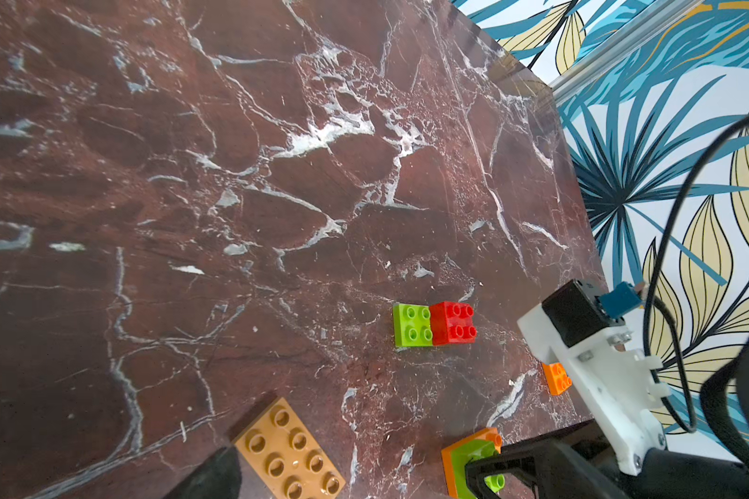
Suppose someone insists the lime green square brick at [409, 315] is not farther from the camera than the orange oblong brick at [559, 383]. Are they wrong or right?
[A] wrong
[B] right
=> B
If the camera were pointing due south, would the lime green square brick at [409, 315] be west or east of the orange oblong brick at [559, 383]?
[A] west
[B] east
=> B
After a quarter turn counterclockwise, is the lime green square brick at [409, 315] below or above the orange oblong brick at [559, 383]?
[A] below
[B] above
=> A
